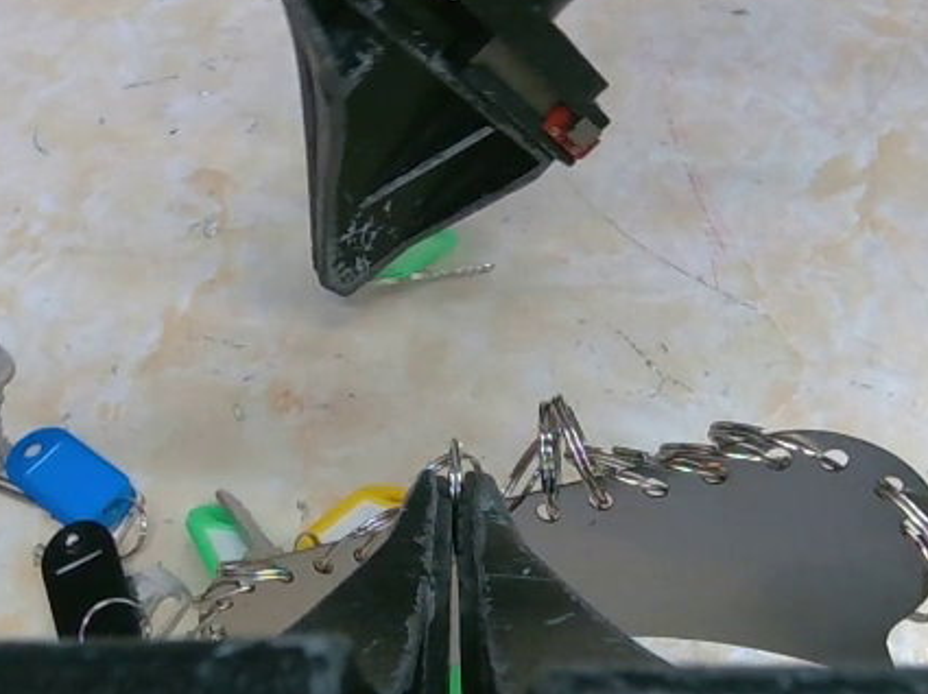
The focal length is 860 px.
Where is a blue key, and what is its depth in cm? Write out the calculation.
Position in the image: (62, 474)
Edges: (47, 509), (93, 451)
Size in pixels = √((93 − 47)² + (509 − 451)²) = 74 px
Actual size ≈ 2.2 cm
Distance from the camera = focal length × actual size ÷ size in pixels = 860 × 2.2 ÷ 74 = 25.6 cm
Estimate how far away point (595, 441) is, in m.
0.258
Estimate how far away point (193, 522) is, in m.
0.245
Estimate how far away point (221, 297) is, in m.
0.302
